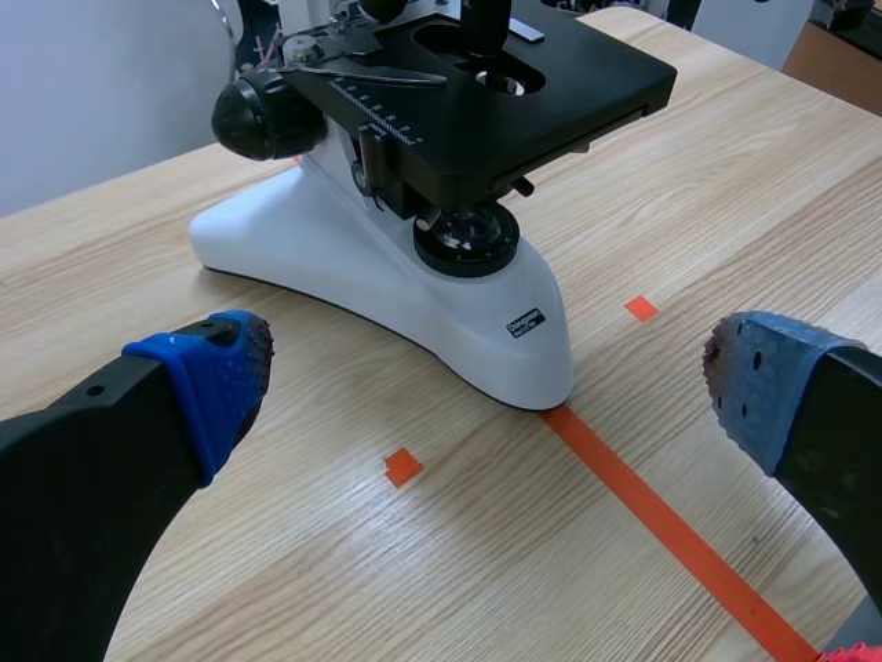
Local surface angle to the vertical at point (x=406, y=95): 86 degrees
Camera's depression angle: 51 degrees
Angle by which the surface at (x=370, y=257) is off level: 27 degrees
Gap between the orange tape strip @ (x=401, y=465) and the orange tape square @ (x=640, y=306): 8 inches
